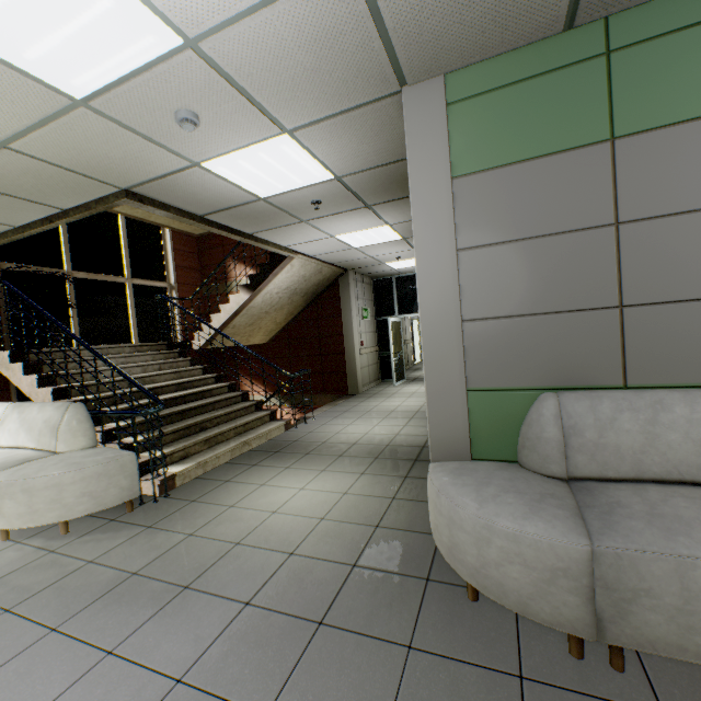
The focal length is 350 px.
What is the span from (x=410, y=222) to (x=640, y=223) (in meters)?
3.88

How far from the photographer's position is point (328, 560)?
8.14ft

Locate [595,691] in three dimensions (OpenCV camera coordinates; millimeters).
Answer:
(1024, 1427, 1466)

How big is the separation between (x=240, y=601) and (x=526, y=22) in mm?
3841

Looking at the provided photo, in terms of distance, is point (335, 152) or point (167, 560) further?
point (335, 152)

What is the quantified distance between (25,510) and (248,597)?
233cm

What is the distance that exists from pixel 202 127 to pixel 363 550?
345 centimetres

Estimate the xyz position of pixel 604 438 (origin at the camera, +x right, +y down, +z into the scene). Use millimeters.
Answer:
(1450, 504, 2004)

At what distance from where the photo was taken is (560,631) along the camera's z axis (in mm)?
1761

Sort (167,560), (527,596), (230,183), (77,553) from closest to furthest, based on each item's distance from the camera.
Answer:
(527,596) → (167,560) → (77,553) → (230,183)

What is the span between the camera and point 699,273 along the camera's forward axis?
199cm

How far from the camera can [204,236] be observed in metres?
11.0

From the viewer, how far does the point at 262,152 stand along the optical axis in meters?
3.19

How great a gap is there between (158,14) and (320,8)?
84cm

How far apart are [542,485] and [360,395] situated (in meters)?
7.05

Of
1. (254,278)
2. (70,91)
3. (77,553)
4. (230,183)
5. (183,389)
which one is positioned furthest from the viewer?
(254,278)

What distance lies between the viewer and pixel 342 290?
9.28 metres

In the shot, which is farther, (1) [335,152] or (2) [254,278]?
(2) [254,278]

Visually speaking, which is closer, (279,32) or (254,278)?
(279,32)

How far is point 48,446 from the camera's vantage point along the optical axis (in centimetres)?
369

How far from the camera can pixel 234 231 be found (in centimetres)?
523

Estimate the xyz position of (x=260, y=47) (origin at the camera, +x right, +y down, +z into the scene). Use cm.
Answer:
(-53, -177, 205)

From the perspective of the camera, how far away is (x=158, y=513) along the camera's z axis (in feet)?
11.2
